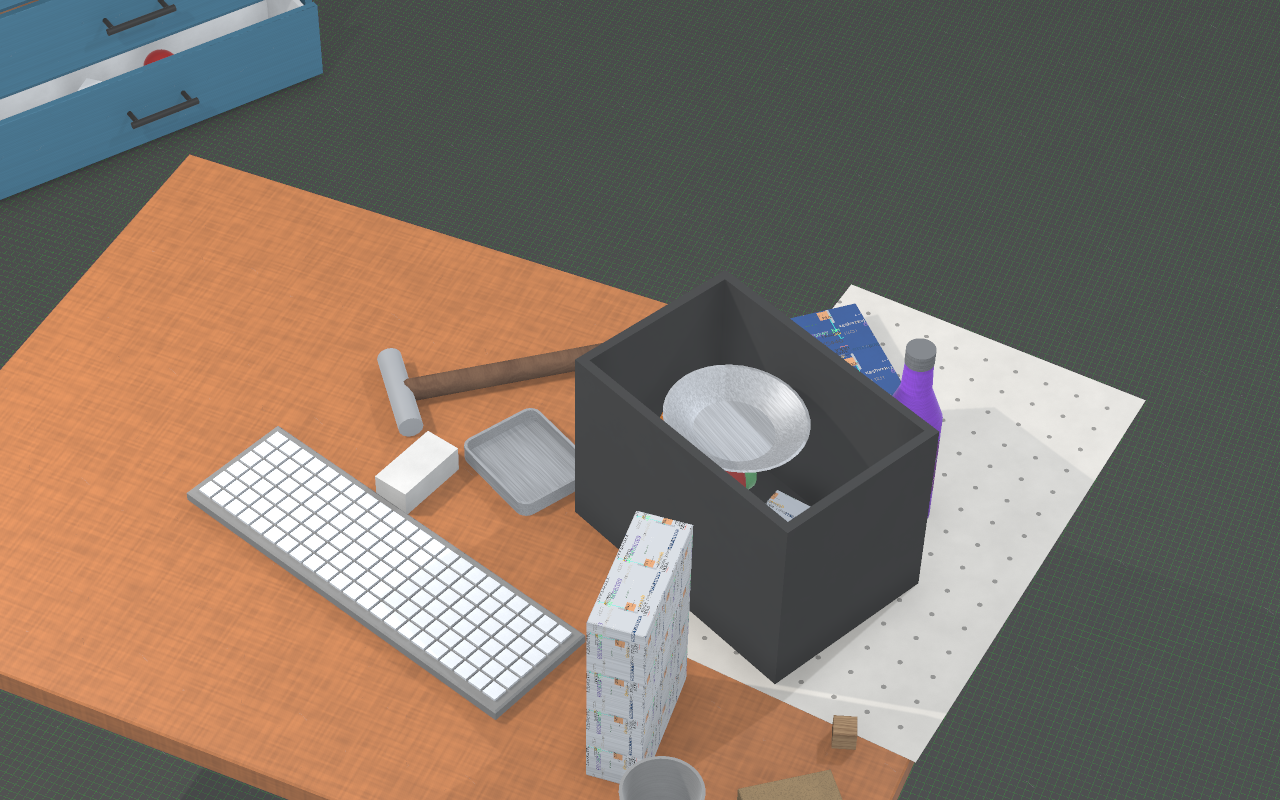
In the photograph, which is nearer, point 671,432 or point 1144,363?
point 671,432

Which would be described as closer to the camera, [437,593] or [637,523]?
[637,523]

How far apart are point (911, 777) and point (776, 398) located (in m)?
0.848

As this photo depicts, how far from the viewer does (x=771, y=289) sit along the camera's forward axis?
156.20 inches

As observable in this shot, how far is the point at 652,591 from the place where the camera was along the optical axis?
2396 millimetres

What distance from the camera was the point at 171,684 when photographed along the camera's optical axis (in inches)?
102.25

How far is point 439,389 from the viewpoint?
2864mm

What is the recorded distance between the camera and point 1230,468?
12.220 feet

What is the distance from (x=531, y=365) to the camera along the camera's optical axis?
288.4 centimetres

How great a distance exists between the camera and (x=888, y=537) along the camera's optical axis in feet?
8.531

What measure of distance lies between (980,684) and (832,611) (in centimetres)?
89.0

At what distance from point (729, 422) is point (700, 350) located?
118 millimetres

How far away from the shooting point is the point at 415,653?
8.569 ft

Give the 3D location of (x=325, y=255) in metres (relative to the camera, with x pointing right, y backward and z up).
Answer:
(-0.357, -3.037, 0.164)

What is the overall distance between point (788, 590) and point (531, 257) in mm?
1570

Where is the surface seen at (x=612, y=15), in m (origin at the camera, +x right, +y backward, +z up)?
(-0.046, -4.432, 0.637)
